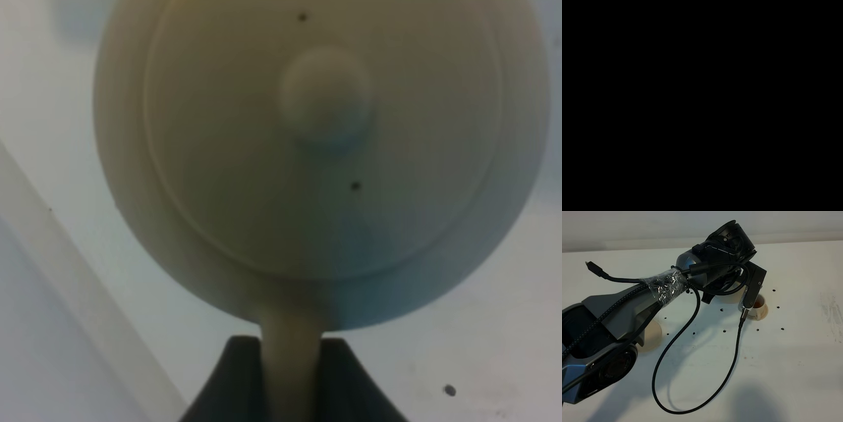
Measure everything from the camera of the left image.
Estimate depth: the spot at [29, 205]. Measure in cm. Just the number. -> 31.7
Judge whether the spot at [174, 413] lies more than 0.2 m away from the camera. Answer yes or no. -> Yes
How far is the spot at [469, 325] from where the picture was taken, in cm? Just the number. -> 25.9
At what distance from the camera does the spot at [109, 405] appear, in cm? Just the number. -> 37.7
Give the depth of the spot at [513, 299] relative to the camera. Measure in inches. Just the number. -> 9.7
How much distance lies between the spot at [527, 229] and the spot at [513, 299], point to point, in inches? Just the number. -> 1.3
